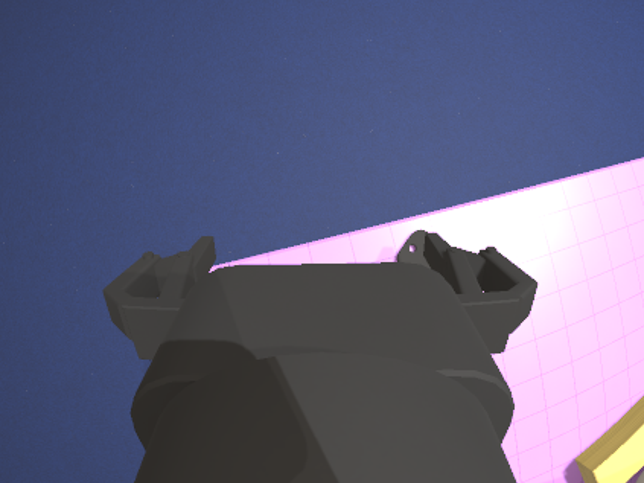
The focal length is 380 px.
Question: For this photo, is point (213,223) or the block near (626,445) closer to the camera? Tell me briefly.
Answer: The block near (626,445) sits closer.

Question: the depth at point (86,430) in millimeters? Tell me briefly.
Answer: Point (86,430) sits about 857 millimetres away.

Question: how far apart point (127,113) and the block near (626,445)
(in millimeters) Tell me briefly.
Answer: Best guess: 1188 millimetres.

